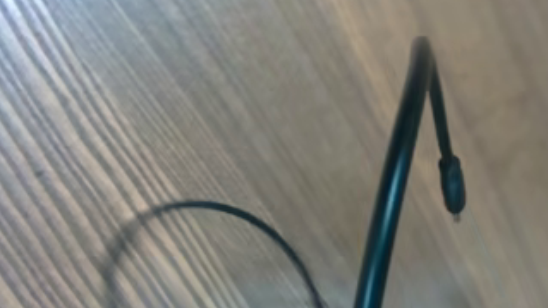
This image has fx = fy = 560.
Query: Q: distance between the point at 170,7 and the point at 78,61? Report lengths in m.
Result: 0.051
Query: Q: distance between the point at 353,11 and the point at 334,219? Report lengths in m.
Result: 0.119
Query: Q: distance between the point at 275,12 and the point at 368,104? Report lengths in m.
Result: 0.073
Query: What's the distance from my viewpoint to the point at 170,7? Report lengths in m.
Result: 0.289
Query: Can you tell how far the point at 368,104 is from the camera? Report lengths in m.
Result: 0.323
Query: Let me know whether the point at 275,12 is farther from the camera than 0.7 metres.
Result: no
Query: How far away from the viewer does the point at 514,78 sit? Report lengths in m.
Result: 0.347
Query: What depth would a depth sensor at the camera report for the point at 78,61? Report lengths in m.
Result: 0.282
